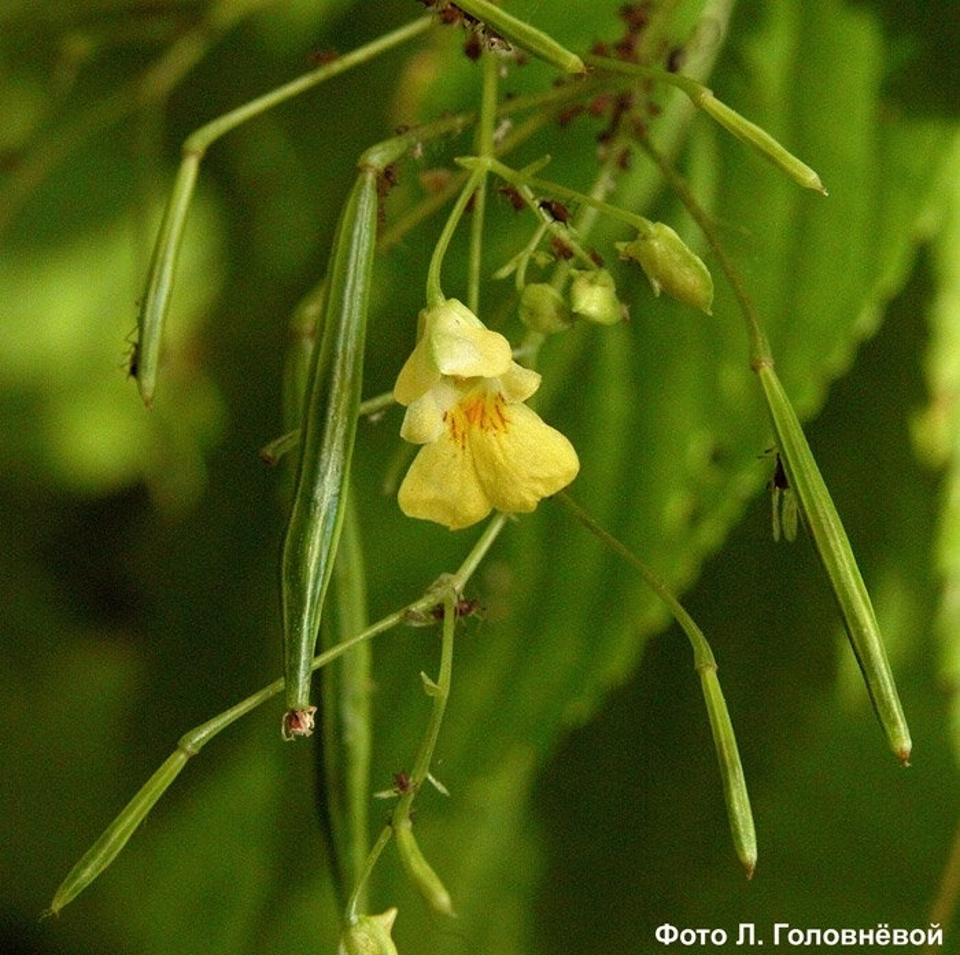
**Question:** Give me a length estimate for the drooping seed pod at pixel (327, 443). [m] Digits only.
**Answer:** 0.028

**Question:** Give me the range from the camera to the small insect on stem at pixel (783, 504). [m] Digits only.
**Answer:** 0.100

**Question:** Tell me how far into the scene the drooping seed pod at pixel (327, 443) sits, measured from the camera. [m] Digits only.
**Answer:** 0.095

**Question:** Report the depth value at the flower petal at pixel (521, 460). [m] Digits only.
**Answer:** 0.099

